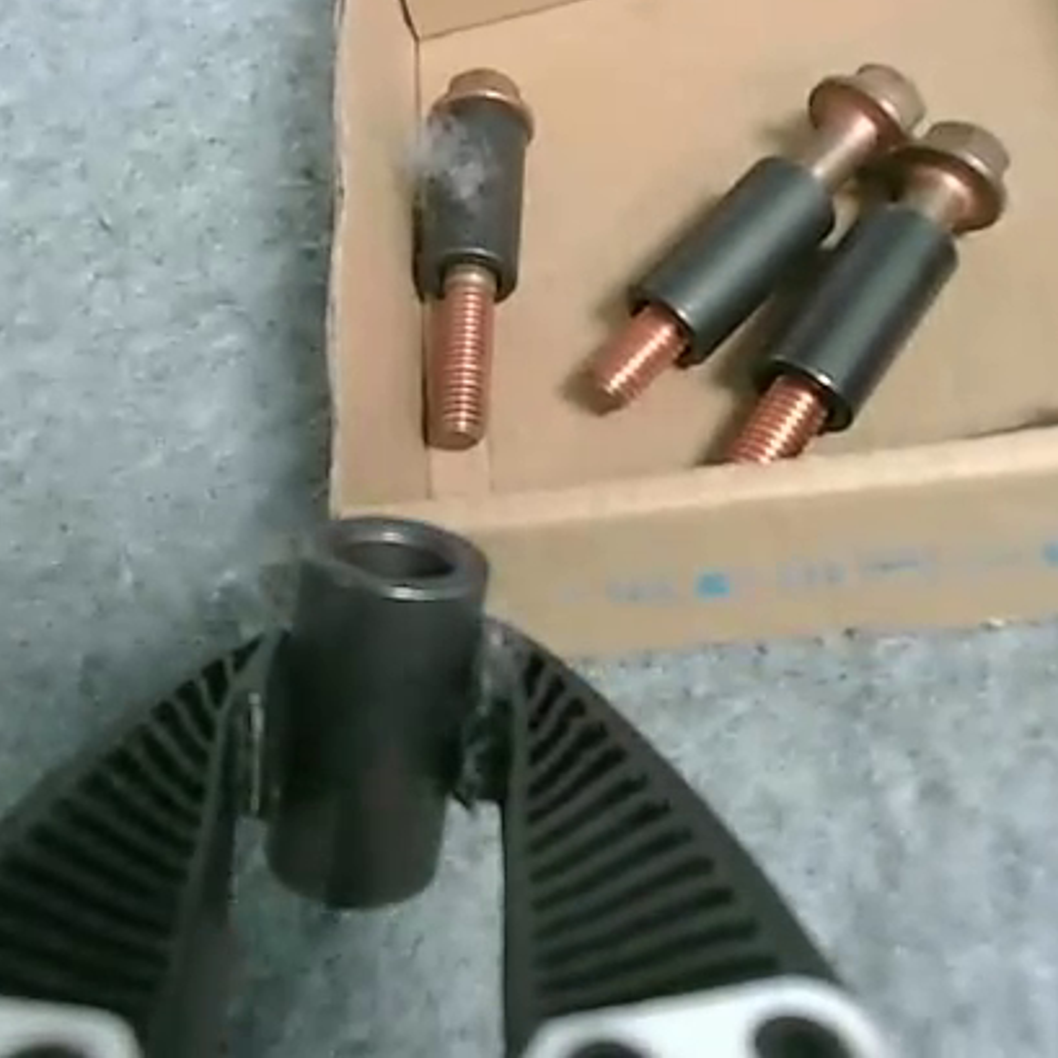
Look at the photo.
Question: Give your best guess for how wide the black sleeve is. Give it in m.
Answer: approx. 0.022 meters

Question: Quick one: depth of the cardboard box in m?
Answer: approx. 0.141 meters

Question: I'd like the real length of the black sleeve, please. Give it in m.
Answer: approx. 0.040 meters

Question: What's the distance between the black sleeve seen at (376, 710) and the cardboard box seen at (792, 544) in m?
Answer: approx. 0.057 meters

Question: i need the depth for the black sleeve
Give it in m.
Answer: approx. 0.114 meters

